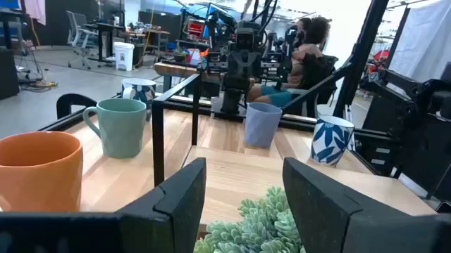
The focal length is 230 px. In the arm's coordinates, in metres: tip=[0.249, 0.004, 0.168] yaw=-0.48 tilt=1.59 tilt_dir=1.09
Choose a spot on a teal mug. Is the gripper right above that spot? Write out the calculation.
Teal mug: at (121, 125)
Where the gripper would land: below the image
Gap right in the image ≈ -0.188 m
Gap up in the image ≈ 0.290 m
Image right, in the arm's axes = (cos(yaw), sin(yaw)) = (cos(-0.48), sin(-0.48)) = (0.887, -0.462)
Image up, in the arm's axes = (-sin(yaw), cos(yaw)) = (0.462, 0.887)
Move = gap right × image right + gap up × image up = -0.188 × (0.887, -0.462) + 0.290 × (0.462, 0.887) = (-0.033, 0.344) m
Goal = tip + move = (0.249, 0.004) + (-0.033, 0.344) = (0.216, 0.348) m
Distance to move = √((-0.033)² + 0.344²) = 0.346 m
Lined up (within 0.02 m)? 0.346 ≥ 0.02, so no
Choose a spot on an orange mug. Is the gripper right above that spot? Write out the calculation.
Orange mug: at (41, 154)
Where the gripper would land: below the image
Gap right in the image ≈ -0.234 m
Gap up in the image ≈ 0.162 m
Image right, in the arm's axes = (cos(yaw), sin(yaw)) = (cos(-0.48), sin(-0.48)) = (0.887, -0.462)
Image up, in the arm's axes = (-sin(yaw), cos(yaw)) = (0.462, 0.887)
Move = gap right × image right + gap up × image up = -0.234 × (0.887, -0.462) + 0.162 × (0.462, 0.887) = (-0.133, 0.252) m
Goal = tip + move = (0.249, 0.004) + (-0.133, 0.252) = (0.116, 0.256) m
Distance to move = √((-0.133)² + 0.252²) = 0.285 m
Lined up (within 0.02 m)? 0.285 ≥ 0.02, so no
